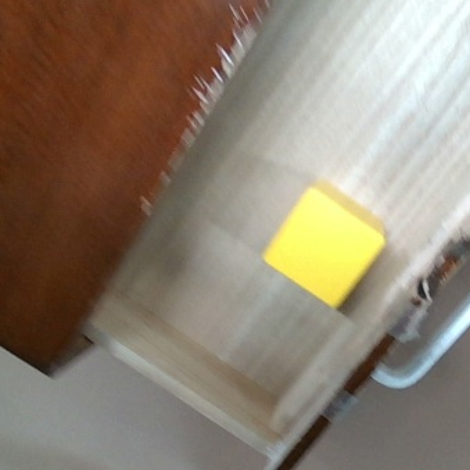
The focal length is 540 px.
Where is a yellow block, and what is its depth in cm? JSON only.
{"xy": [327, 243], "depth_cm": 29.2}
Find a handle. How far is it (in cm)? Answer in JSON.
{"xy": [404, 376], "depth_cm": 33.4}
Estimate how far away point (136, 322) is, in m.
0.345
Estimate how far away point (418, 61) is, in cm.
30.2
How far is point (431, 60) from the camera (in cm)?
30.1
